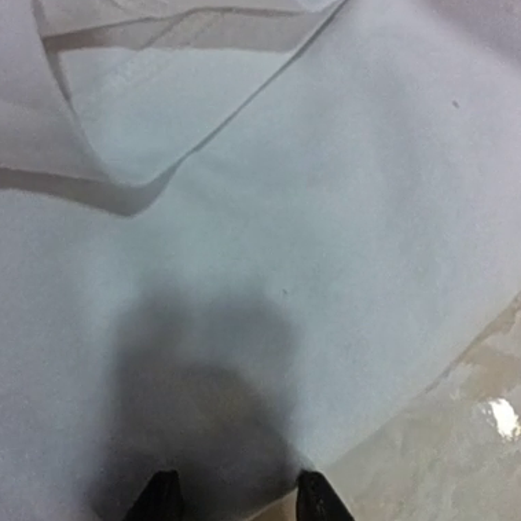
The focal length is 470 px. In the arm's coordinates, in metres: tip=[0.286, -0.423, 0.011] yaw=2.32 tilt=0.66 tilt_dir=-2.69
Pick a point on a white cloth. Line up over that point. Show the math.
White cloth: at (80, 304)
Spot straight below the gripper: (235, 490)
Gap right in the picture ≈ -0.035 m
Gap up in the picture ≈ 0.040 m
Picture right, in the arm's axes = (cos(yaw), sin(yaw)) = (cos(2.32), sin(2.32)) = (-0.681, 0.732)
Picture up, in the arm's axes = (-sin(yaw), cos(yaw)) = (-0.732, -0.681)
Move = gap right · picture right + gap up · picture up = -0.035 · (-0.681, 0.732) + 0.040 · (-0.732, -0.681) = (-0.005, -0.053) m
New position = tip + move = (0.286, -0.423) + (-0.005, -0.053) = (0.281, -0.476) m
Distance to move = √((-0.005)² + (-0.053)²) = 0.053 m
Already lined up (within 0.02 m)? 0.053 ≥ 0.02, so no
